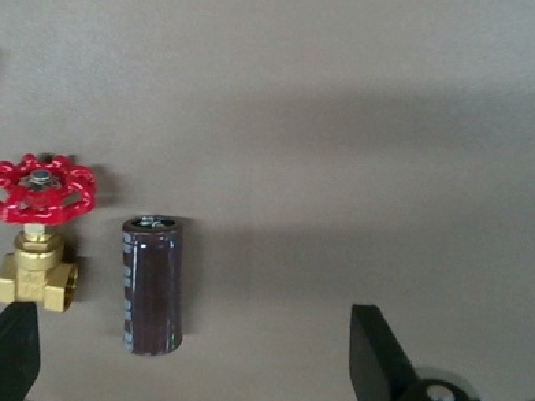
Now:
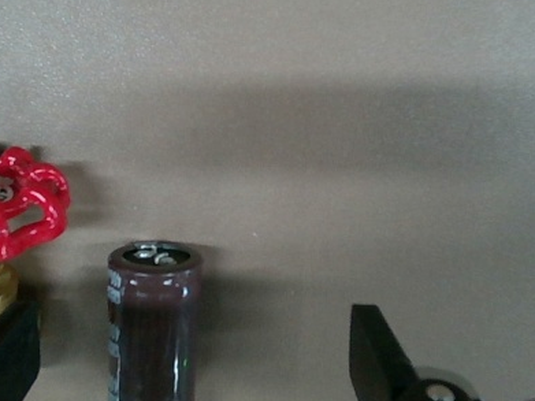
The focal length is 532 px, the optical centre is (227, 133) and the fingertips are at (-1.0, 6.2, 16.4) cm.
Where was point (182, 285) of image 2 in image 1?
[170, 239]
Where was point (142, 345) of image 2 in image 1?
[145, 279]
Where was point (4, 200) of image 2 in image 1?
[57, 189]
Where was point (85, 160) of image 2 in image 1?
[104, 163]
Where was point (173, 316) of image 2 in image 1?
[164, 259]
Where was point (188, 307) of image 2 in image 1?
[173, 254]
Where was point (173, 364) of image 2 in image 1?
[165, 291]
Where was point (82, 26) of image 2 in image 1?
[100, 75]
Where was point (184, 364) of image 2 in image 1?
[172, 292]
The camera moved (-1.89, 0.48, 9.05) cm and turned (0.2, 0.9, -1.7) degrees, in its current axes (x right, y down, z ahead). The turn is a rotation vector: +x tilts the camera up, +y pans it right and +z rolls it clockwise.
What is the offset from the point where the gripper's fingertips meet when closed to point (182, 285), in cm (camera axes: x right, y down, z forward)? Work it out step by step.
In image 1: (170, 239)
Lens distortion: small
Without the rotation = (170, 239) rotated by (-0.2, -0.9, 1.7) degrees = (158, 239)
Disparity in y = 239 - 285 = -46 px
Pixels from centre = 239 - 133 = 106 px
Depth = (focal length * move down - pixels from centre * move ahead) / disparity = (532 * 0.48 - 106 * 9.05) / (-46) = (255.36 - 959.3) / (-46) = -703.94 / (-46) = 15.3 cm
Right of the camera = (x - centre x) * depth / focal length = (182 - 227) * 15.3 / 532 = -1.3 cm
Down from the camera = (y - centre y) * depth / focal length = (285 - 133) * 15.3 / 532 = 4.4 cm
From the fingertips = (right, down, depth) - fingertips = (-1.3, 4.4, 15.3) - (-1.0, 6.2, 16.4) = (-0.3, -1.8, -1.1) cm
Between the fingers? no
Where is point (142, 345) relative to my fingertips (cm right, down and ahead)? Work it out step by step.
In image 1: (145, 279)
Lens distortion: small
Without the rotation = (145, 279) rotated by (-0.2, -0.9, 1.7) degrees = (132, 279)
Disparity in y = 279 - 345 = -66 px
Pixels from centre = 279 - 133 = 146 px
Depth = (focal length * move down - pixels from centre * move ahead) / disparity = (532 * 0.48 - 146 * 9.05) / (-66) = (255.36 - 1321.3) / (-66) = -1065.94 / (-66) = 16.2 cm
Right of the camera = (x - centre x) * depth / focal length = (142 - 227) * 16.2 / 532 = -2.6 cm
Down from the camera = (y - centre y) * depth / focal length = (345 - 133) * 16.2 / 532 = 6.5 cm
From the fingertips = (right, down, depth) - fingertips = (-2.6, 6.5, 16.2) - (-1.0, 6.2, 16.4) = (-1.6, 0.3, -0.2) cm
Between the fingers? yes
